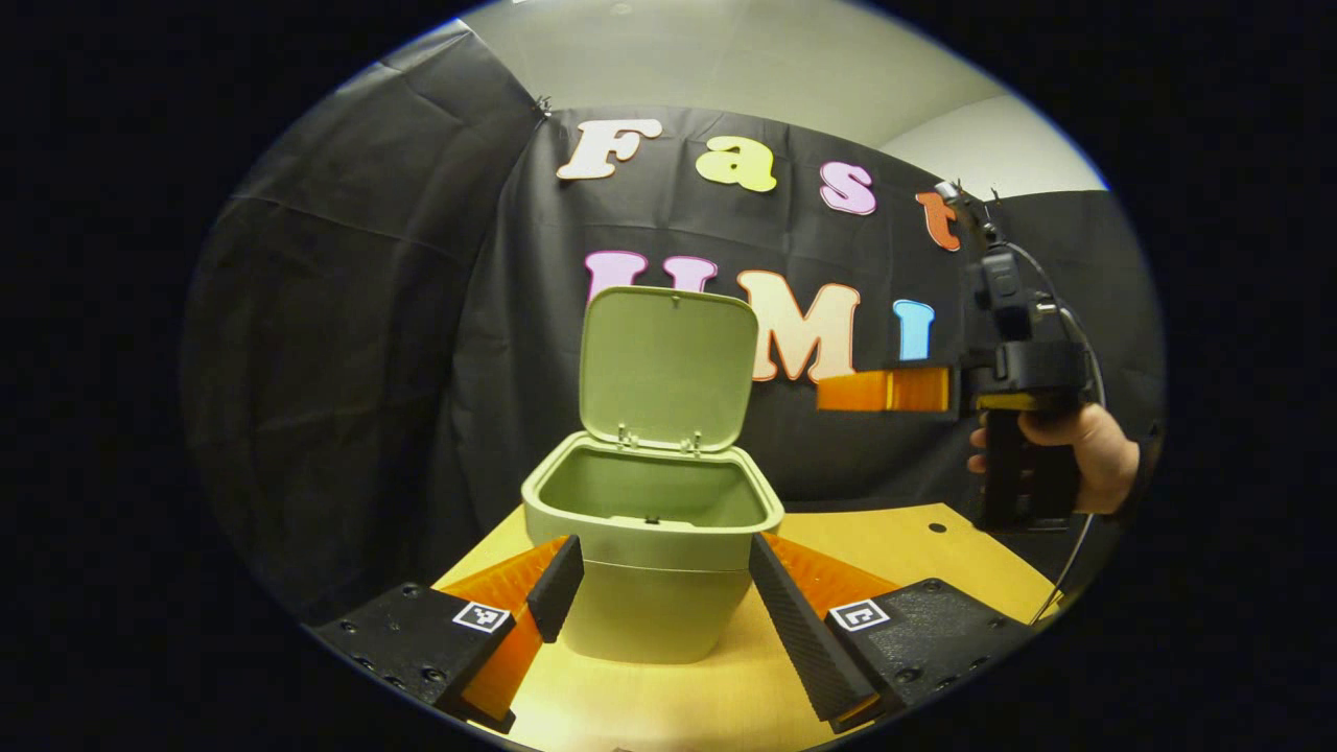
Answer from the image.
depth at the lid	33.4 cm.
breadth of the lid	18.1 cm.
